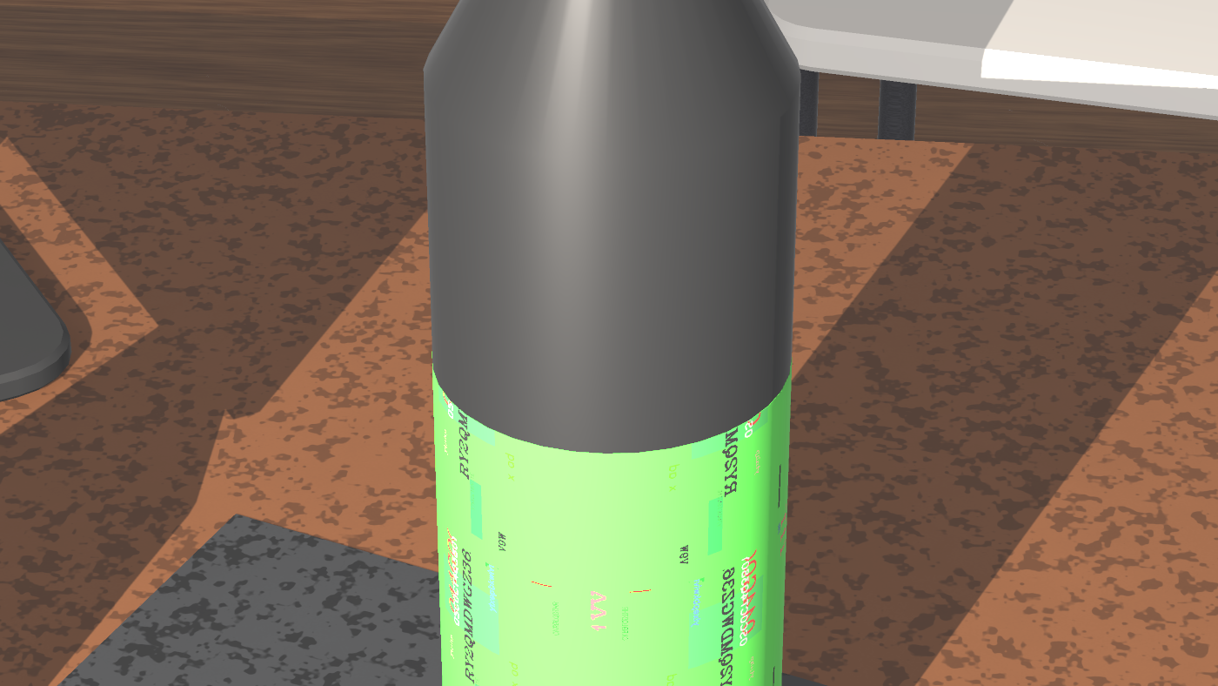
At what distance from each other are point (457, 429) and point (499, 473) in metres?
0.016

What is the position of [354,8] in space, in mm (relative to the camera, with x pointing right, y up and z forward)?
(-239, 314, 3209)

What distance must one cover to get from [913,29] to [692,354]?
136.7cm

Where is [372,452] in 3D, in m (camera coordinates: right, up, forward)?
(-0.075, -0.035, 1.083)

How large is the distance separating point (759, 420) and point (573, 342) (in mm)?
57

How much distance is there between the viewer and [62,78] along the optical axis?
10.121 ft

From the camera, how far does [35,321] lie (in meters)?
1.133

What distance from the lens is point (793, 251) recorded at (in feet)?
2.669

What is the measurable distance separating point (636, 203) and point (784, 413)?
0.089 m

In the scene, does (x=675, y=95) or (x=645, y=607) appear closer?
(x=675, y=95)

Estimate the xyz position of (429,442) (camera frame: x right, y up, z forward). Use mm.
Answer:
(-57, -32, 1088)

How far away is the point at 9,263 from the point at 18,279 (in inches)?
0.48

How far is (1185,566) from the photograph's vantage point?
103.0 centimetres

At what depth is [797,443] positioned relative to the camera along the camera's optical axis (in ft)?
3.568

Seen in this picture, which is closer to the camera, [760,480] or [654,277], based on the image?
[654,277]

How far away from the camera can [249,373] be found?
112.3 centimetres

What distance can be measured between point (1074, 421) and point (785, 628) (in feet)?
0.488

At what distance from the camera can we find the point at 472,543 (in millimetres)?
832

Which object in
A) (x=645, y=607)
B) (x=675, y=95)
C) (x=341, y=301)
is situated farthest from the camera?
(x=341, y=301)

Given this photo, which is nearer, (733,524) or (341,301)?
(733,524)

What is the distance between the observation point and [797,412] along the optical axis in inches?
43.44

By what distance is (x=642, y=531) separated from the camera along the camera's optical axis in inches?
31.94

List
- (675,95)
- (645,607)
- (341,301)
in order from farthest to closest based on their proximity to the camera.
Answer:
1. (341,301)
2. (645,607)
3. (675,95)
